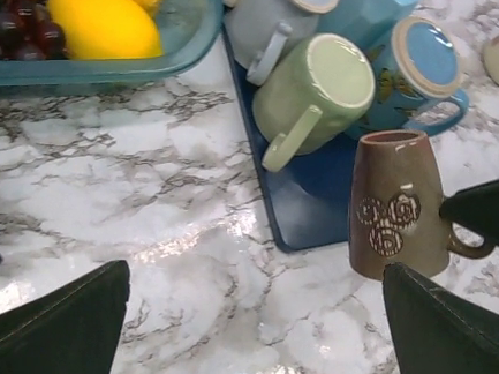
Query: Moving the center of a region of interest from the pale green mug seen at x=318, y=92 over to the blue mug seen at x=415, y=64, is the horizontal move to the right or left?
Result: Right
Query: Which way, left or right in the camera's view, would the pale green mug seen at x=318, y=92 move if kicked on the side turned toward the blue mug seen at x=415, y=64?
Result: Left
